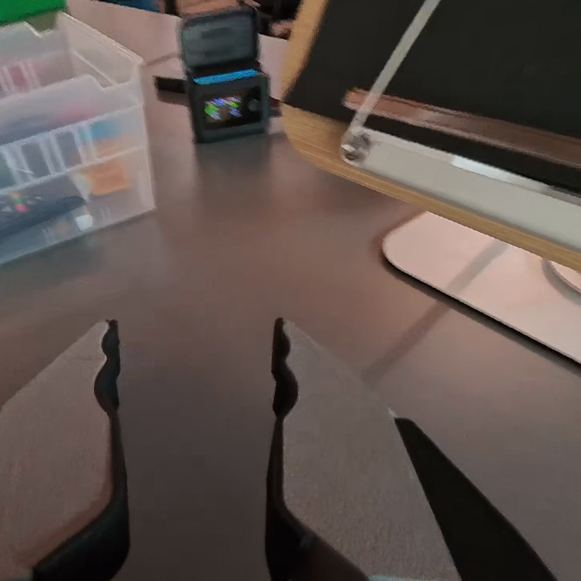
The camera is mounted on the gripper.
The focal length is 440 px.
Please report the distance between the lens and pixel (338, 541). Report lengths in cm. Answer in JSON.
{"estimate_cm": 7}
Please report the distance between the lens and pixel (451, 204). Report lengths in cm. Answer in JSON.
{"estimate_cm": 19}
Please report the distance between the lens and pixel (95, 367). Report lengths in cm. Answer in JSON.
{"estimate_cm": 10}
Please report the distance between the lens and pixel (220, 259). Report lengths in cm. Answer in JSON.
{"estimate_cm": 31}
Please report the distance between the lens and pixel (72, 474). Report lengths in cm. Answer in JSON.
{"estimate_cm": 7}
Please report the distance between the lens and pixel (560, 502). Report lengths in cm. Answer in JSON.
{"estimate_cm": 19}
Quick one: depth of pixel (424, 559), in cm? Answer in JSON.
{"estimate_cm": 7}
